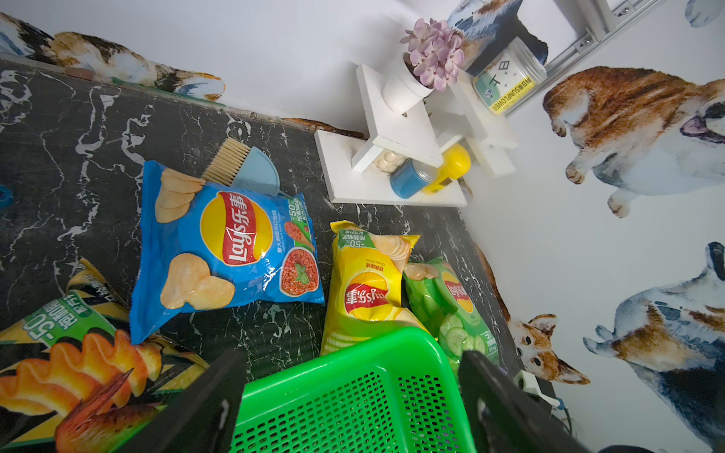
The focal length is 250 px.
> How far is the brush located at (222, 170) from where the fingertips are? Give it in inches. Roughly is fine. Write numbers in words.
Fourteen inches.
> Distance the end effector must still advance to come level with the blue bag located at (238, 228)? Give it in inches. Roughly is fine. Write numbers in words.
Seven inches.
> how much do we shift the wrist sideways to center the fingers on the blue bag located at (238, 228)
Give it in inches. Roughly is fine. Write numbers in words.
Five inches left.
> would 3.1 inches of forward travel leave the gripper short of the yellow chips bag located at (366, 313)
Yes.
> Please say whether the yellow chips bag located at (366, 313) lies to the right of the robot's hand.
Yes.
